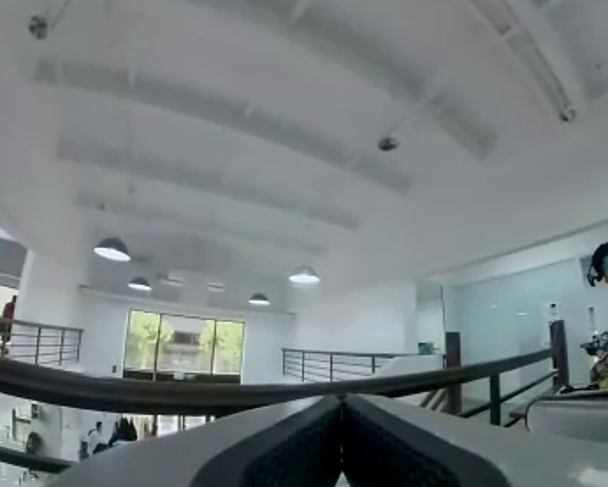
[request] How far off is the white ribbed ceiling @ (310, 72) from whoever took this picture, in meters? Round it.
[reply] Around 2.61 m.
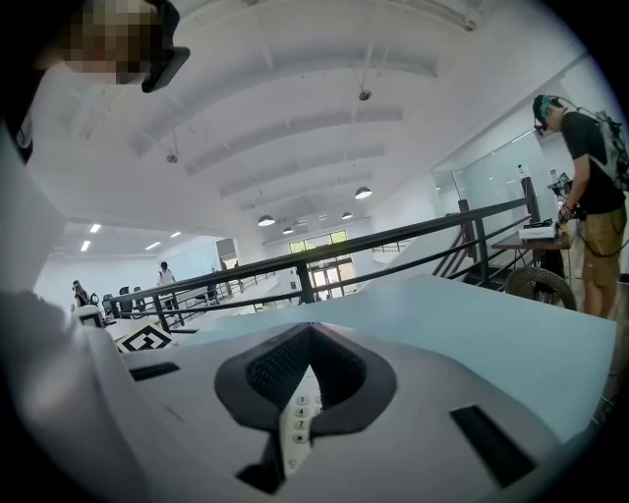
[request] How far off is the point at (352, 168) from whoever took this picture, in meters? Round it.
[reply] Around 4.57 m.
